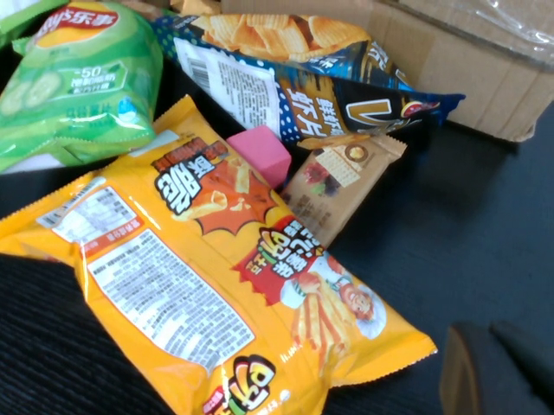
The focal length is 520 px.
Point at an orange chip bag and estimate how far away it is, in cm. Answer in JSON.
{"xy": [200, 277], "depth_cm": 30.3}
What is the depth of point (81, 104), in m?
0.35
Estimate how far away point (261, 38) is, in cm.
37.7
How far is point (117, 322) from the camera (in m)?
0.29
